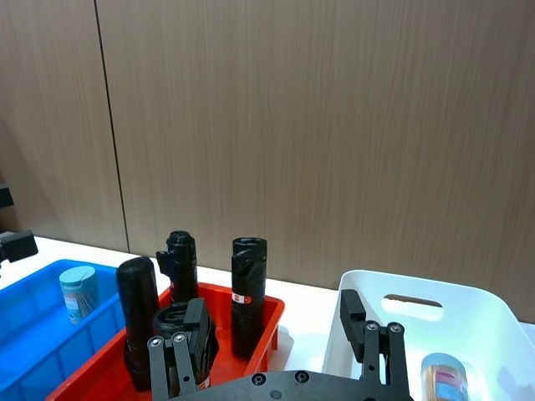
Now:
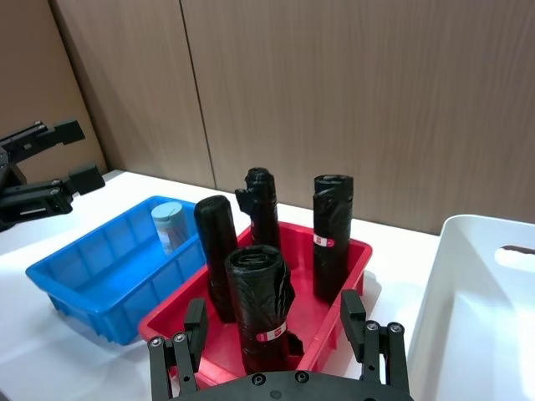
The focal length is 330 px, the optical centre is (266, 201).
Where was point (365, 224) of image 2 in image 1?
[276, 283]
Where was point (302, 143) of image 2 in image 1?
[218, 208]
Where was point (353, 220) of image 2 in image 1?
[266, 279]
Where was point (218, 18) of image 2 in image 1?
[143, 94]
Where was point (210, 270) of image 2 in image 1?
[129, 333]
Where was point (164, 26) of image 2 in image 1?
[86, 93]
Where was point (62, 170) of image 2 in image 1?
out of view
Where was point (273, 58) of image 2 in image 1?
[194, 132]
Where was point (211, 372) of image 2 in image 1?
out of view
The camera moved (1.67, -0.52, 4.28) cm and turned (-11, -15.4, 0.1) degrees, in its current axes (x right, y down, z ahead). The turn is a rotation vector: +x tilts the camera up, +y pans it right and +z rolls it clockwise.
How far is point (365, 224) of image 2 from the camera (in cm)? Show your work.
In image 1: (276, 283)
Lens distortion: small
Corrected for the turn = (276, 283) rotated by (11, 15.4, -0.1) degrees = (366, 220)
Disparity in y = 220 - 224 = -4 px, too small to triangulate
Depth by eye: about 59.2 cm
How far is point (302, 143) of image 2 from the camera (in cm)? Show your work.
In image 1: (218, 208)
Lens distortion: small
Corrected for the turn = (218, 208) rotated by (11, 15.4, -0.1) degrees = (307, 144)
Disparity in x = 307 - 302 = 5 px, too small to triangulate
Depth by eye: about 59.4 cm
